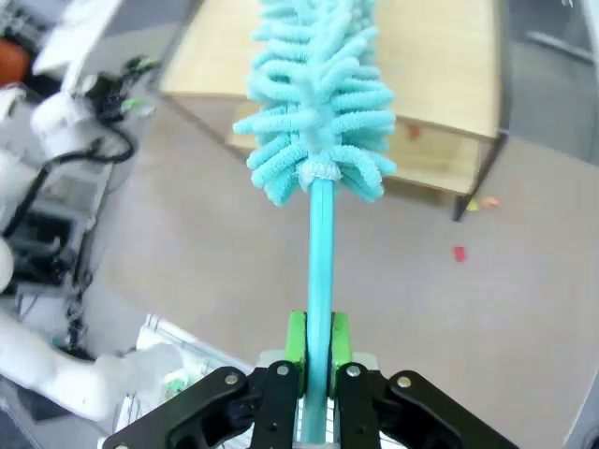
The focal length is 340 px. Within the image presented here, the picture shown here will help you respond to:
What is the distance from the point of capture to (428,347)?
0.554 metres

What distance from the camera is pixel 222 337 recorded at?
0.681 m

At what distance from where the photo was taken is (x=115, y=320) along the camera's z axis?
1.919m

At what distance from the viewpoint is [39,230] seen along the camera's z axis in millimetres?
1890

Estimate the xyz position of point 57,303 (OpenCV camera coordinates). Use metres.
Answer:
(-1.683, 0.500, 1.898)

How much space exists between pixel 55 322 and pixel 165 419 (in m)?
2.549

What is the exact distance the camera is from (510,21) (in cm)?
139.7

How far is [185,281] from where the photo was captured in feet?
2.398

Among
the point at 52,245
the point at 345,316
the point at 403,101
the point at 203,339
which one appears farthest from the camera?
the point at 52,245

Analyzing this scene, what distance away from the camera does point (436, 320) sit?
0.557m

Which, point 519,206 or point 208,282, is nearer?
point 519,206

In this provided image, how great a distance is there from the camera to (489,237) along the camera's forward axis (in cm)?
54.8

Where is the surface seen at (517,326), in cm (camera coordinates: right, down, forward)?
(39.6, 17.2, 50.5)

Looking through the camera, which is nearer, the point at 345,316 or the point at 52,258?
the point at 345,316

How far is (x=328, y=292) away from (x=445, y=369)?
0.534m

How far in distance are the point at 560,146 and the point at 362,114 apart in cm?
172.0

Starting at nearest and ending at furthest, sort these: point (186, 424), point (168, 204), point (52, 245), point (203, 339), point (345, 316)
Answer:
point (186, 424)
point (345, 316)
point (203, 339)
point (168, 204)
point (52, 245)

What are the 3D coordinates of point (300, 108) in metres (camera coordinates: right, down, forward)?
(0.001, -0.049, 0.128)

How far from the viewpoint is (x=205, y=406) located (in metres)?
0.086

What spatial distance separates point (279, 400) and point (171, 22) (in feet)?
9.417

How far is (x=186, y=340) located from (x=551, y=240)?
906mm

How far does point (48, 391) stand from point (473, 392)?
81.4 cm

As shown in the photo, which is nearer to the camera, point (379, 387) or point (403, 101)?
point (379, 387)
